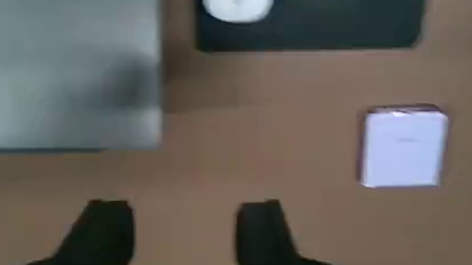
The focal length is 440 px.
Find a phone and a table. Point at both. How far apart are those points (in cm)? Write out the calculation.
Phone: pixel (401, 146), depth ~ 43.4 cm
Table: pixel (277, 111), depth ~ 43.8 cm
Difference in the image plane ~ 12.6 cm
Depth difference = 43.8 - 43.4 = 0.4 cm
Straight-line distance = sqrt(difference in the image plane**2 + depth difference**2) = sqrt(12.6**2 + 0.4**2) = 12.6 cm
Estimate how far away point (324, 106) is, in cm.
43.5
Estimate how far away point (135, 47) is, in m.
0.344
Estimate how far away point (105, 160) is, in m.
0.465
